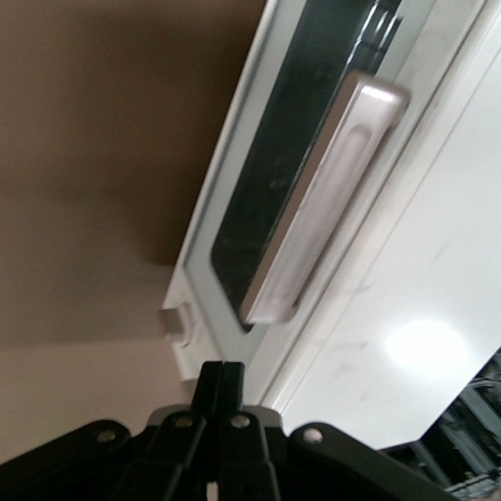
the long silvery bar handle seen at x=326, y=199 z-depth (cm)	20
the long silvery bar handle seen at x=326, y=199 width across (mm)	26
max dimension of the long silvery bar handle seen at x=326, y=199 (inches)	5
